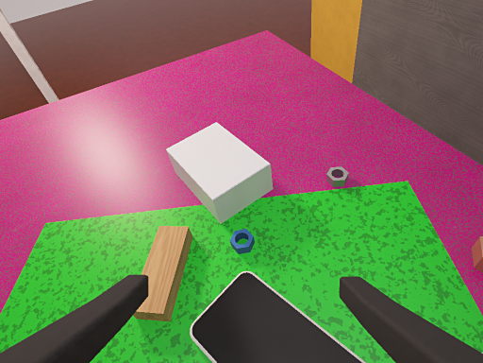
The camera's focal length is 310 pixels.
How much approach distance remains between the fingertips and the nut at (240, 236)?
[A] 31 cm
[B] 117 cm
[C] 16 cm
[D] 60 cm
C
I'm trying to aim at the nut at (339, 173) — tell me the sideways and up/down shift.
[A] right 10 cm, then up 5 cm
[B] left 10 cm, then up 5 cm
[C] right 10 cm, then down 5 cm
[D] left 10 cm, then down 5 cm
A
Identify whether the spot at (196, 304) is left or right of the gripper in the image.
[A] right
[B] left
B
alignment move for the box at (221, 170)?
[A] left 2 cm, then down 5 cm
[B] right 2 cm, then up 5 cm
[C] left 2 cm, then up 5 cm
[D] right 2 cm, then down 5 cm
C
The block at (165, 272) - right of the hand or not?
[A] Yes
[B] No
B
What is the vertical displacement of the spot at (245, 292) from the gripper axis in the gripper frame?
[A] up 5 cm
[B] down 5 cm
B
